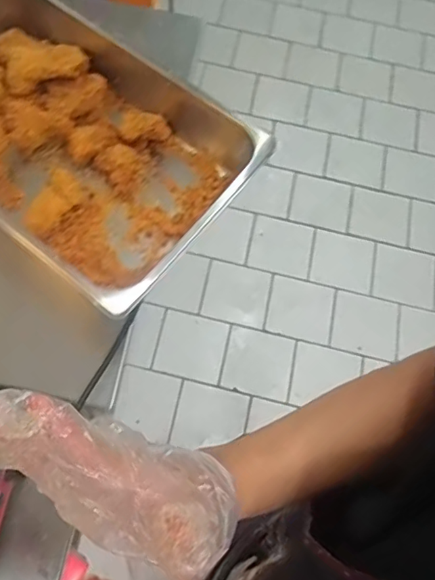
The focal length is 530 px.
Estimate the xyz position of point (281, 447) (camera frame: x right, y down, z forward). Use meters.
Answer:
(0.045, 0.113, 0.382)

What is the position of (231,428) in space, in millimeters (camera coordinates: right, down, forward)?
(35, 379, 1436)

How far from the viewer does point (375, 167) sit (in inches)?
72.67

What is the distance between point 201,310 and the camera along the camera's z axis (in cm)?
153.8

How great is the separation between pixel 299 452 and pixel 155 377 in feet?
3.606

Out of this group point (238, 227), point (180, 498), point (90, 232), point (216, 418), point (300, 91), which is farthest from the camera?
point (300, 91)

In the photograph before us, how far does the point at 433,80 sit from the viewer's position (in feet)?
6.467

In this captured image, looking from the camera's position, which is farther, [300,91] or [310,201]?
[300,91]

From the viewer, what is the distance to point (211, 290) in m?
1.559

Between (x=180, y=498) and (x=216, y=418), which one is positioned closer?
(x=180, y=498)

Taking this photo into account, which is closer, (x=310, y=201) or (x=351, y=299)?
(x=351, y=299)

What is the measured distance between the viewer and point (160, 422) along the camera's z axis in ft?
4.592

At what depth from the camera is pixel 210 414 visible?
144.4cm

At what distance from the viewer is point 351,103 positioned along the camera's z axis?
189.4 centimetres

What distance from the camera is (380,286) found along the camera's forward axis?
1.651 m

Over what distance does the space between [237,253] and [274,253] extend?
0.121 m

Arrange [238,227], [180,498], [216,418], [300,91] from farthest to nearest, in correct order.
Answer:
[300,91], [238,227], [216,418], [180,498]

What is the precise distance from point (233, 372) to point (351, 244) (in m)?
0.540

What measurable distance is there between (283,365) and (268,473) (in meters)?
1.167

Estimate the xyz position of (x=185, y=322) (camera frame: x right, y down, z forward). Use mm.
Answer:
(-94, 95, 1515)

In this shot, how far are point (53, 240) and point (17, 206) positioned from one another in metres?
0.077

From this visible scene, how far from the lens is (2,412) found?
240mm

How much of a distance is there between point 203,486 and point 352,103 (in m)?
1.811
